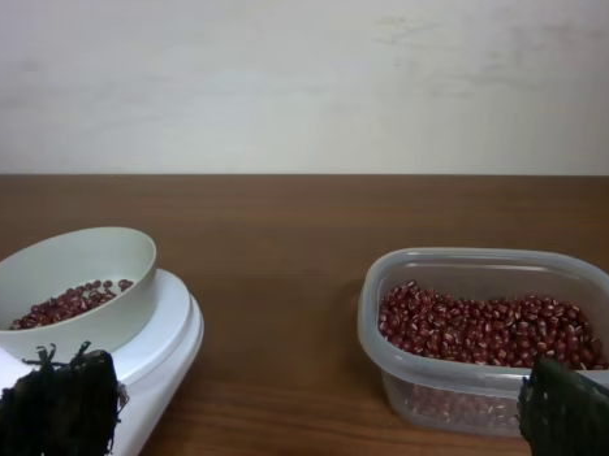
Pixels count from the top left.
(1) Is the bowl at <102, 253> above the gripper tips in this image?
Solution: Yes.
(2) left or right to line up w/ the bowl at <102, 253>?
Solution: The bowl at <102, 253>? left.
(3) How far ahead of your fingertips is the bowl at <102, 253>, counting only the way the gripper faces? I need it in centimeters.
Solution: Approximately 23.2 centimeters.
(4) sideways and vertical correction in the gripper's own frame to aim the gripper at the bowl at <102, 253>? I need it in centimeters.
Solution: You'd move 18.7 centimeters left and 9.8 centimeters down.
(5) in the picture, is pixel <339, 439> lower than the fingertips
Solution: Yes.
